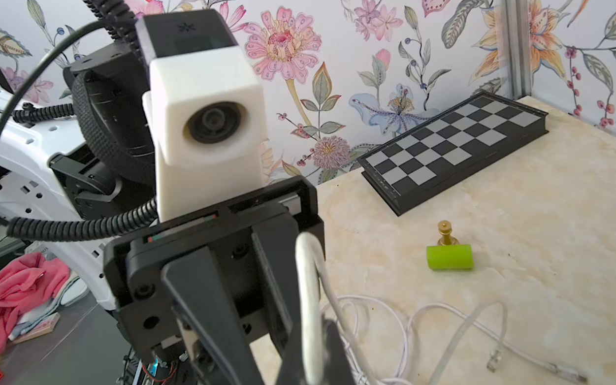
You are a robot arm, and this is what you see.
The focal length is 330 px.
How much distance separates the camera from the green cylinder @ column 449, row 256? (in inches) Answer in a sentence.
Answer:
It's 18.0 in away.
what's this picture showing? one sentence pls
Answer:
A black and white robot gripper with a white cable at its fingers, over a pale tabletop with a checkered board, a green cylinder and a small brass-colored piece.
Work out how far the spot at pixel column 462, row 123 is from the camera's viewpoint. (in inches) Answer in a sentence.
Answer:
I'd say 25.5 in.
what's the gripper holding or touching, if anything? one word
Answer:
Cable
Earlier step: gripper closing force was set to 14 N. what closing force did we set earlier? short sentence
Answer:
The closing force was set to 14 N.
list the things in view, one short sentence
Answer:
A robot gripper with a camera, white cables, a checkered board, a green cylinder, a small brass-colored piece, floral wallpaper and some pink fabric.
